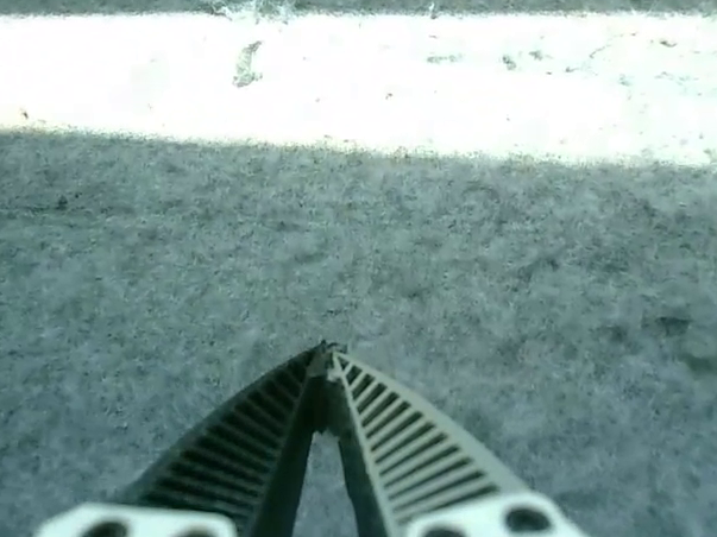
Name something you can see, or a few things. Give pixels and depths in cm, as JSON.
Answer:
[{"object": "grey counter", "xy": [514, 288], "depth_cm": 19.7}]

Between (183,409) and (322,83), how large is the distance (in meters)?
0.149

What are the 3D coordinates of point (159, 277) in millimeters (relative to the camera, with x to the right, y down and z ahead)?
(-76, 3, 206)

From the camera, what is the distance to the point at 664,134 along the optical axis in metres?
0.221

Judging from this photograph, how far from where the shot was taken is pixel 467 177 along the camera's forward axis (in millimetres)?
217

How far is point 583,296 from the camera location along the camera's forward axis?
0.195m

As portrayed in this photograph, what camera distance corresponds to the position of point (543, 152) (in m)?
0.221

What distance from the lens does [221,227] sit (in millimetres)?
214

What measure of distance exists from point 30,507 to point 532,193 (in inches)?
8.28

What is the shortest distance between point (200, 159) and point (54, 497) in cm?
13.5

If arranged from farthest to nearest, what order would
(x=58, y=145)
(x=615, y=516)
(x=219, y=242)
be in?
(x=58, y=145), (x=219, y=242), (x=615, y=516)

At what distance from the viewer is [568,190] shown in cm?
21.3

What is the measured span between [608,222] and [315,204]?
11.3 centimetres

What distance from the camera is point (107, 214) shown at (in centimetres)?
21.8

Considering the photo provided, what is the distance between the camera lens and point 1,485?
17.8 cm

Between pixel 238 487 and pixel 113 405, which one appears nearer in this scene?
pixel 238 487

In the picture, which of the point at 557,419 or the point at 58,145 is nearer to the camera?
the point at 557,419

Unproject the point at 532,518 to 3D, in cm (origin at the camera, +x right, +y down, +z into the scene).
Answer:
(2.4, 3.5, 7.5)
